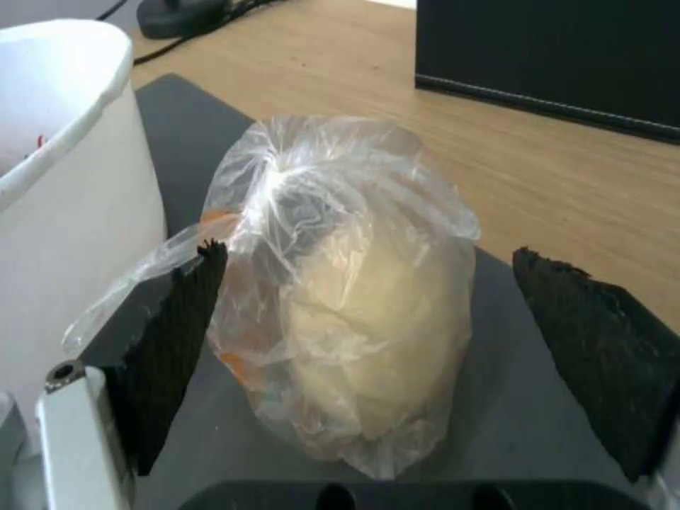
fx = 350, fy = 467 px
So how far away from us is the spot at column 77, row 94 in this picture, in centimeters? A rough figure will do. 26 cm.
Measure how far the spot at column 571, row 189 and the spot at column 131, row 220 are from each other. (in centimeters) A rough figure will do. 27 cm.
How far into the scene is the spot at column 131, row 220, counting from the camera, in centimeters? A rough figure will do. 19 cm.
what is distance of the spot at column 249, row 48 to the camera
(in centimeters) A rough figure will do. 43 cm.
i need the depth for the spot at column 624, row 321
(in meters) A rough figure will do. 0.08 m.
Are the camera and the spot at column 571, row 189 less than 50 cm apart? Yes.
